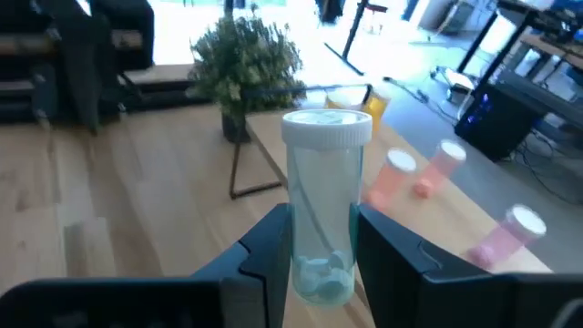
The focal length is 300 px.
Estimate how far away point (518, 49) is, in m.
2.574
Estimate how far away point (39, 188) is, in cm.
38.0
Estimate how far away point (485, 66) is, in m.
3.308
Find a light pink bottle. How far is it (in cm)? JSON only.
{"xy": [399, 165], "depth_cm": 25.1}
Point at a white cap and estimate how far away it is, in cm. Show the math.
Position in the image: (316, 128)
Opposite edges: (281, 129), (372, 129)
Span in the image = 372 − 281 = 91 px
Physical span ≈ 2.7 cm
Distance from the camera = focal length × physical span ÷ span in the image = 300 × 2.7 ÷ 91 = 8.9 cm
